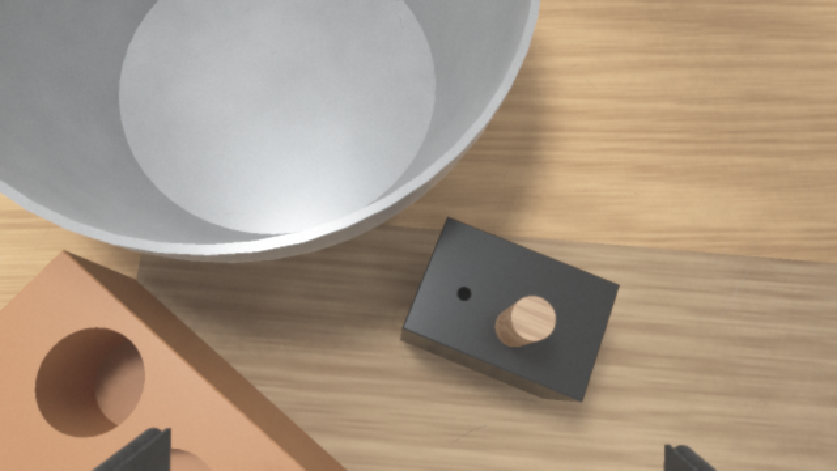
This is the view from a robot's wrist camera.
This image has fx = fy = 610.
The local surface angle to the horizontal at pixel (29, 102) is 74 degrees.
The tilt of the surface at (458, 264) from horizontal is 0 degrees.
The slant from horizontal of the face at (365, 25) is 0 degrees.
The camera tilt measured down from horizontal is 76 degrees.
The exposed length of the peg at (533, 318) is 1 in.
